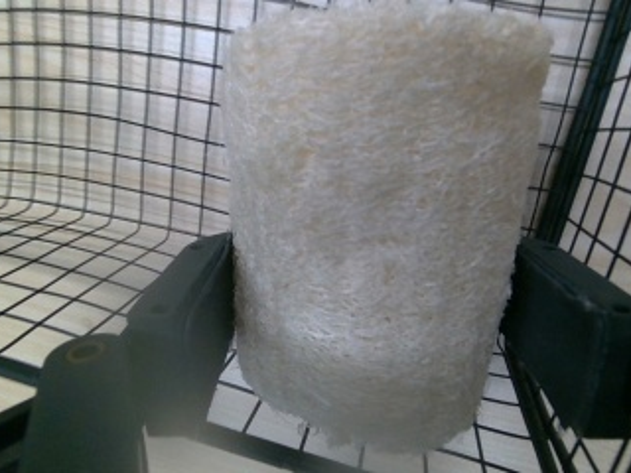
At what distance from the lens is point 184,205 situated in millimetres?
171

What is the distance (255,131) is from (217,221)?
10.5cm

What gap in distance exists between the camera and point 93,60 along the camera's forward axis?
0.166 m

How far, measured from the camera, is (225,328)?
0.091 meters

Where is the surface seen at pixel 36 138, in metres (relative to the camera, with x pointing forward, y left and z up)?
(0.182, 0.117, 0.041)

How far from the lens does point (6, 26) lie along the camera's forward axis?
0.173 metres

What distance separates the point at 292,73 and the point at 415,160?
0.022m

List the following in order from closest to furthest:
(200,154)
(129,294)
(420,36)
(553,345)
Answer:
(420,36)
(553,345)
(200,154)
(129,294)

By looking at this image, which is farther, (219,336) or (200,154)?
(200,154)

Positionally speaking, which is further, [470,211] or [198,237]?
[198,237]

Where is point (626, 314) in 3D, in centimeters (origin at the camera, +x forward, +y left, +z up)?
(6.5, -4.8, -1.2)

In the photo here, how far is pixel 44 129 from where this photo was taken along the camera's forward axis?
0.180 m

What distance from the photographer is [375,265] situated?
0.069m

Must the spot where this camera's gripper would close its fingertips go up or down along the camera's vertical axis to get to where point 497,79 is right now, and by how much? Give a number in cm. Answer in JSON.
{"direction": "up", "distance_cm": 2.9}

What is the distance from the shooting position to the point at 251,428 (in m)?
0.190

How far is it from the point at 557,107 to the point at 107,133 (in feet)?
0.532

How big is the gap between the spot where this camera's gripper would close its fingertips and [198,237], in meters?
0.085

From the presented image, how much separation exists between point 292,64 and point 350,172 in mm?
17

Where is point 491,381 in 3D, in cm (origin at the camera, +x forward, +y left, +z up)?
(15.6, -6.5, -5.4)

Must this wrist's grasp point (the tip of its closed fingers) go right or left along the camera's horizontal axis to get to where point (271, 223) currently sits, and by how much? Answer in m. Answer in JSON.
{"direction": "left", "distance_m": 0.020}

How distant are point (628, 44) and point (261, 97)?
118 mm

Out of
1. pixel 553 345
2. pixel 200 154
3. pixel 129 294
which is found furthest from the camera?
pixel 129 294

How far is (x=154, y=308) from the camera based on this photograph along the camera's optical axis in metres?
0.072

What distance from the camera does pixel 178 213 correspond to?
17.2cm

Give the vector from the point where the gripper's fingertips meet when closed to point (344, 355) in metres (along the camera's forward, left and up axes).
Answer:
(-0.036, 0.007, -0.015)

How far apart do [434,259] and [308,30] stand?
3.9 centimetres

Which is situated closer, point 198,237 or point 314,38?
point 314,38
